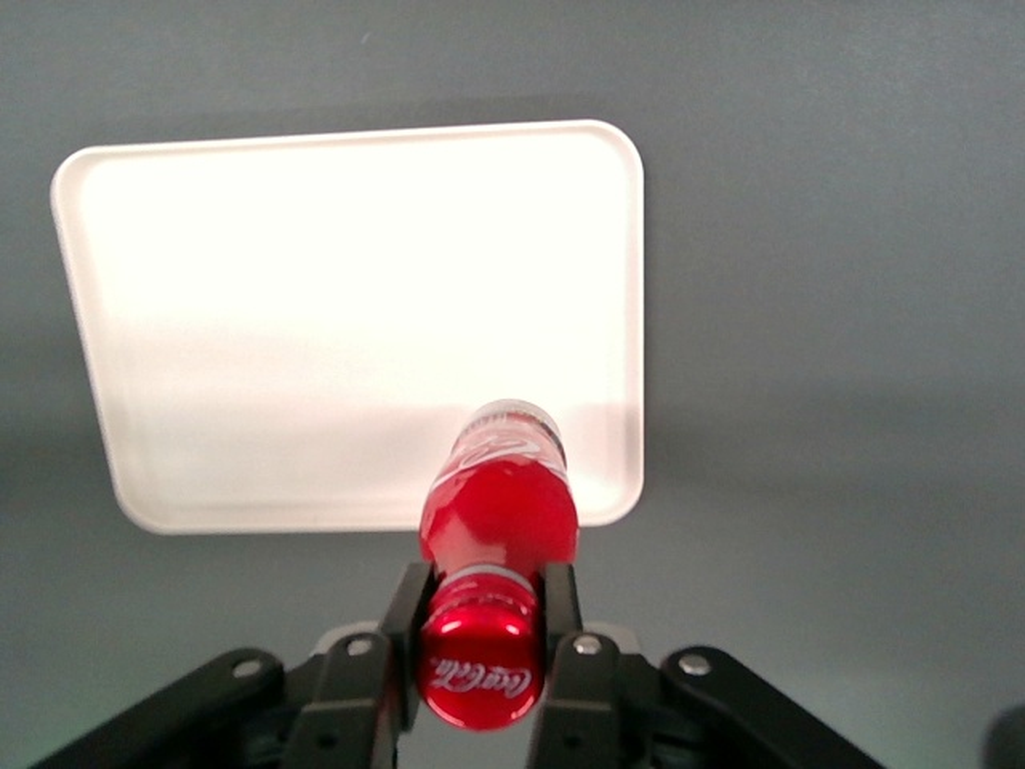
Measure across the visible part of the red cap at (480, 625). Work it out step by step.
Actual span ≈ 3.3 cm
Edge pixels: (480, 566), (480, 729)
Apparent span = 729 - 566 = 163 px
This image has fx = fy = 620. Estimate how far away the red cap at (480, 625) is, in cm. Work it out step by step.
Depth = focal length * actual span / apparent span = 620 * 3.3 / 163 = 12.6 cm
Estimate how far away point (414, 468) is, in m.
0.44
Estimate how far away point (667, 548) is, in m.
0.45
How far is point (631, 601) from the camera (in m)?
0.46
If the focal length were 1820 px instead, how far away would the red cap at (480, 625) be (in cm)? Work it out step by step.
Depth = focal length * actual span / apparent span = 1820 * 3.3 / 163 = 36.8 cm
